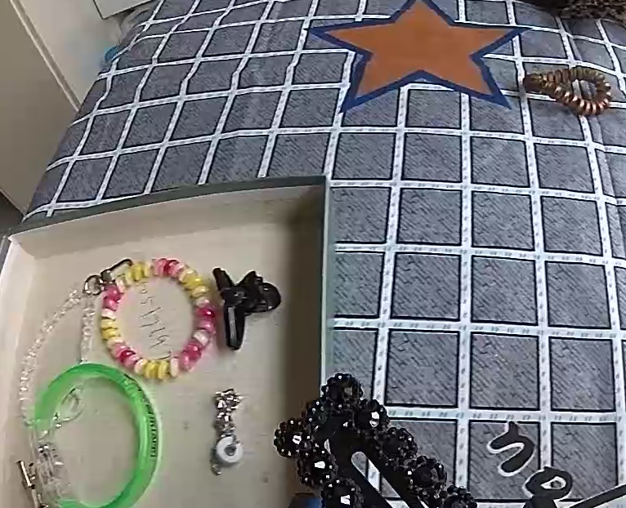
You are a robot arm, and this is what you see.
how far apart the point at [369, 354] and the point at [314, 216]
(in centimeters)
8 cm
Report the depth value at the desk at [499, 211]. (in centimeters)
27 cm
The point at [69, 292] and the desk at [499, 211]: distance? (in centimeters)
26 cm
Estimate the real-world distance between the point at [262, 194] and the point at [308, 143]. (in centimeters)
6 cm
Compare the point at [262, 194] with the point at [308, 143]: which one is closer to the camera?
The point at [262, 194]
